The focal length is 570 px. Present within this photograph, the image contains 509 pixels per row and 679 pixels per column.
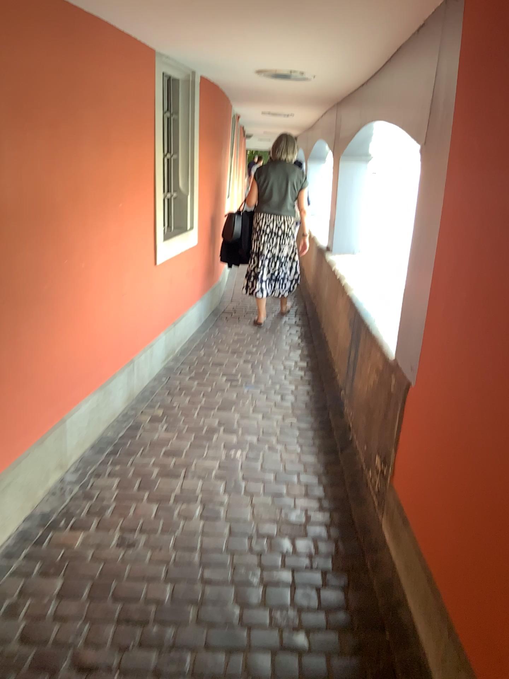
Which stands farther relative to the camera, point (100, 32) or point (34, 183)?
point (100, 32)

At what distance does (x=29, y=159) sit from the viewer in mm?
2072

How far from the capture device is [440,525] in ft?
5.45

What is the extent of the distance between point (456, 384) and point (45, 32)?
191 centimetres

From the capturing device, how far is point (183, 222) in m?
4.27

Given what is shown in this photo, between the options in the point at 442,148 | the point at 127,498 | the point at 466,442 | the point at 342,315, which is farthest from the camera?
the point at 342,315

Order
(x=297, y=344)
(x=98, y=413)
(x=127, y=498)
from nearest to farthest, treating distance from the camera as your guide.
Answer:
(x=127, y=498) < (x=98, y=413) < (x=297, y=344)

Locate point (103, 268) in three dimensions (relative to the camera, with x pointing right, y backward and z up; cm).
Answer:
(-76, -286, 32)

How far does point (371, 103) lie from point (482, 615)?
2840mm

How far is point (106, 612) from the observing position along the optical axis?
6.00 feet

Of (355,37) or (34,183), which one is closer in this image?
(34,183)

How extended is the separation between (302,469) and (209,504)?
532mm

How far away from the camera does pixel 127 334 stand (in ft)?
10.9

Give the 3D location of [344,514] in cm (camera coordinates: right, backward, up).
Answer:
(39, -240, -78)

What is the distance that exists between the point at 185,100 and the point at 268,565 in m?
3.28

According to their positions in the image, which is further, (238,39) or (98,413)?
(98,413)

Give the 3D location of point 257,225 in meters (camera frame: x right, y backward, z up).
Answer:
(0.03, -4.89, 0.92)

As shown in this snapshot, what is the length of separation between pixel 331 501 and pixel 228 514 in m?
0.47

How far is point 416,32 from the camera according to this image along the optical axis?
2.32m

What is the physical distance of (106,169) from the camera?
2768mm

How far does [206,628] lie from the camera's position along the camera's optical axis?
1787mm

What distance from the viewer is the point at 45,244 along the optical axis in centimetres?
225

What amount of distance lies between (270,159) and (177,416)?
2.56 metres
